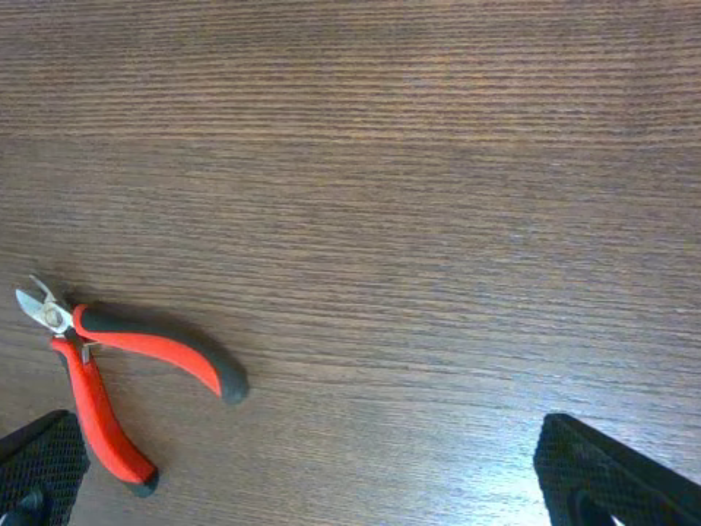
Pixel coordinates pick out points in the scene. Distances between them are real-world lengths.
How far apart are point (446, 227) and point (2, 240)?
19.7cm

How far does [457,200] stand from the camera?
7.28 inches

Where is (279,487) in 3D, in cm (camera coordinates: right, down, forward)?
(-3.2, 10.1, 21.1)

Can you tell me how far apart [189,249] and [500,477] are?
0.528 ft

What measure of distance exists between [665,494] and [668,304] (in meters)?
0.14

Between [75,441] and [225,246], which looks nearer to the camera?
[75,441]

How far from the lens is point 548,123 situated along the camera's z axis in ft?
0.58

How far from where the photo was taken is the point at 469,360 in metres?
0.20

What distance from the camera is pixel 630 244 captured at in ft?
0.60

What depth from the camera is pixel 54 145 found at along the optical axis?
193 millimetres

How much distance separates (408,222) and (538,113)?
0.06 m

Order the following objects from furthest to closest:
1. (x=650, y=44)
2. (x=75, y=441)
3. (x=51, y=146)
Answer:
(x=51, y=146)
(x=650, y=44)
(x=75, y=441)

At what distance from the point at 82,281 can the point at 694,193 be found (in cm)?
24.5

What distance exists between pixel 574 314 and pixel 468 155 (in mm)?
73

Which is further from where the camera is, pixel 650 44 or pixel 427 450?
pixel 427 450

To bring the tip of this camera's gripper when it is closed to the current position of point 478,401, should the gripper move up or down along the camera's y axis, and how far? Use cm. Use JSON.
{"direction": "down", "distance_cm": 2.1}

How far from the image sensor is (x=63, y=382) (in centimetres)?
21.2

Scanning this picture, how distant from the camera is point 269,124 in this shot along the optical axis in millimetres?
185

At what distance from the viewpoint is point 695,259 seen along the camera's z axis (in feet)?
0.60

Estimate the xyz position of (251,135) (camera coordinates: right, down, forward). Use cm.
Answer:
(-4.0, -5.1, 18.6)

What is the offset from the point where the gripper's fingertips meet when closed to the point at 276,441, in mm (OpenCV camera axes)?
(-24, 45, 113)

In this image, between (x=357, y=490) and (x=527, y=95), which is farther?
(x=357, y=490)

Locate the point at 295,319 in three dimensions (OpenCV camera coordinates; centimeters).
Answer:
(-2.3, 2.4, 19.8)

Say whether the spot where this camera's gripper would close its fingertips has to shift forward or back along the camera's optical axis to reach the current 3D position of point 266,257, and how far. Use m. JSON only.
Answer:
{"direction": "forward", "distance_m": 0.100}

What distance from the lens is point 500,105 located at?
0.18m

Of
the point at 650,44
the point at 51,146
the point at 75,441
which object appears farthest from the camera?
the point at 51,146

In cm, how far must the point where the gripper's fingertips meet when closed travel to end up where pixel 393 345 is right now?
10.5
